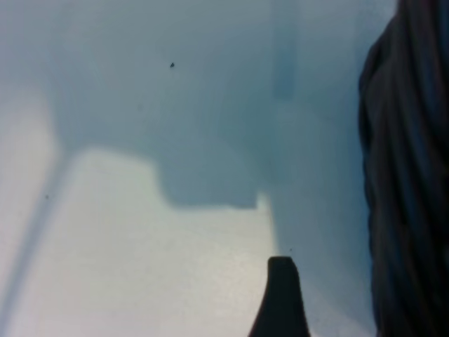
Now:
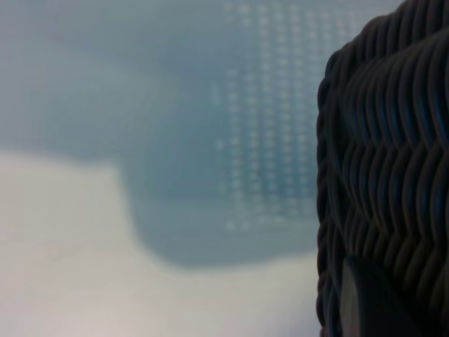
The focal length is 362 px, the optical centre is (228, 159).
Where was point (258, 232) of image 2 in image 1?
out of view
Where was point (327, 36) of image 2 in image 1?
out of view
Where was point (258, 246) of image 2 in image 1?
out of view
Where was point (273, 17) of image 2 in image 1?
out of view
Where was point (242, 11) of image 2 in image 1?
out of view
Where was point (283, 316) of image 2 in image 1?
out of view
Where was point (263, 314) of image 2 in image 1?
out of view
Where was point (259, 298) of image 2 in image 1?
out of view
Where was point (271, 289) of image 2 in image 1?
out of view
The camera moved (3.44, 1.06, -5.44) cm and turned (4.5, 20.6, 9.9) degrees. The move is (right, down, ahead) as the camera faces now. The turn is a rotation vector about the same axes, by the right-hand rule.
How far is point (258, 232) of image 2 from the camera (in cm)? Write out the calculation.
In image 1: out of view, so can't triangulate
Depth by eye ≈ 19.2 cm
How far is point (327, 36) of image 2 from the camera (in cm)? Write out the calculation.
In image 1: out of view, so can't triangulate
Depth by eye ≈ 20.1 cm
